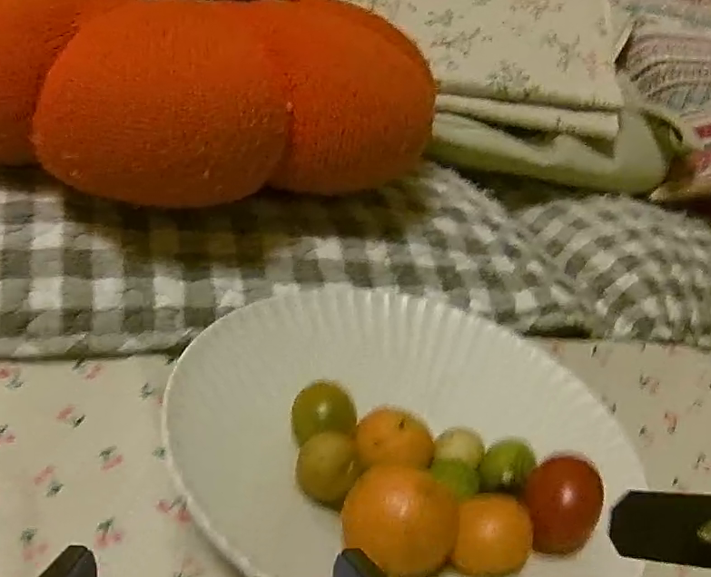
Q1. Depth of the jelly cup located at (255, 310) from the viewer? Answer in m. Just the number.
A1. Can't see any jelly cup

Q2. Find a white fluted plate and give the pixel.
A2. (406, 356)

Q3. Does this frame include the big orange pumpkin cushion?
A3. Yes

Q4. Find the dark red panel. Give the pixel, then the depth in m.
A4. Can't see any dark red panel

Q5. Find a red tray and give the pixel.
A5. Red tray not found

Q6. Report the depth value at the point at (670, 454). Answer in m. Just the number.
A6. 0.370

